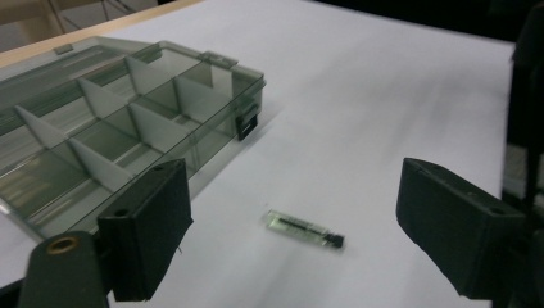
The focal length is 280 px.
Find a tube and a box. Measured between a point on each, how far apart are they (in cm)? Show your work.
Tube: at (304, 227), depth ~ 18.3 cm
Box: at (97, 129), depth ~ 19.6 cm
Offset in the image plane ~ 16.0 cm
Depth offset = 19.6 - 18.3 = 1.3 cm
Straight-line distance = sqrt(offset in the image plane**2 + depth offset**2) = sqrt(16.0**2 + 1.3**2) = 16.1 cm
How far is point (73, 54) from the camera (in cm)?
33.6
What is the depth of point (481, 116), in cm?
29.1
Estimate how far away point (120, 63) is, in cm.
25.9
